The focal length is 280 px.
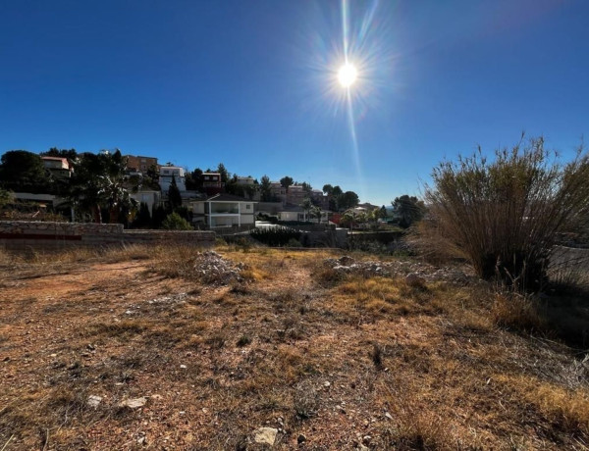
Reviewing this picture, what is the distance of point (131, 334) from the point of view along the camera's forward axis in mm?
2793

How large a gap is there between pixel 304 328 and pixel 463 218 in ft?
13.1

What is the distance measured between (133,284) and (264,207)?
53862mm

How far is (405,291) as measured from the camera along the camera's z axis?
14.7 feet

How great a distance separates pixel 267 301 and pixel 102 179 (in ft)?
54.3

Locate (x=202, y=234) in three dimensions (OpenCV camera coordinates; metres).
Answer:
(-3.30, 0.34, 10.14)

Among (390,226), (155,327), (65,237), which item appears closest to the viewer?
(155,327)

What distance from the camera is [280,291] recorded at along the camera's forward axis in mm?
4539

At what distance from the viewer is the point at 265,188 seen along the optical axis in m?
68.4

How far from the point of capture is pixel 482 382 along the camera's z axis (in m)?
2.10

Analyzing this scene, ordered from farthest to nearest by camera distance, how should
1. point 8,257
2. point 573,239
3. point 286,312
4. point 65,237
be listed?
point 65,237 → point 8,257 → point 573,239 → point 286,312

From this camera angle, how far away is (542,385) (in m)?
2.02

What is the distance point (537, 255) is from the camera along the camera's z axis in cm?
473

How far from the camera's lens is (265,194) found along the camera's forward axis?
224ft

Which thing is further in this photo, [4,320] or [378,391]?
[4,320]

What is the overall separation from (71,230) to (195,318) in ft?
26.3

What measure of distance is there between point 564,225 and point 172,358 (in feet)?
19.5

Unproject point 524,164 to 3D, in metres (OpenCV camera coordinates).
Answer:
(3.89, -1.04, 4.76)

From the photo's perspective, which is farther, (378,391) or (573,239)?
(573,239)

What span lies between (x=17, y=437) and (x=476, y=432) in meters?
2.48

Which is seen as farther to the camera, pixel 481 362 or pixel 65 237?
pixel 65 237

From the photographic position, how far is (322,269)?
6.08m

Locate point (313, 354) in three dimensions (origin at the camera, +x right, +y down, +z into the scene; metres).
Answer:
(0.17, 1.16, 2.52)
